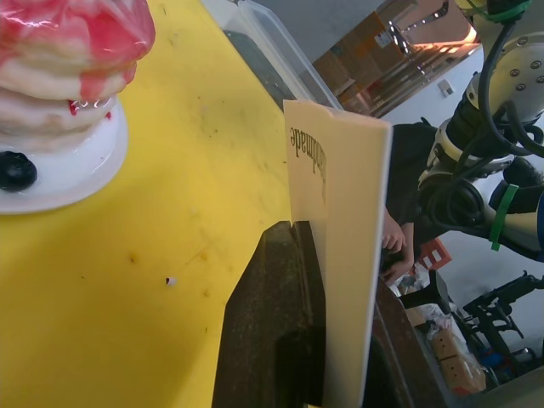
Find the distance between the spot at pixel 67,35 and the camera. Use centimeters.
9.8 centimeters
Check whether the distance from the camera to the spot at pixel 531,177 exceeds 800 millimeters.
no
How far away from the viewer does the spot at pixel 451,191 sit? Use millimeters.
309 millimeters
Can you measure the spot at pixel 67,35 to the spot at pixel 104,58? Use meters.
0.014 meters
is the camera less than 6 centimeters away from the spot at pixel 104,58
no
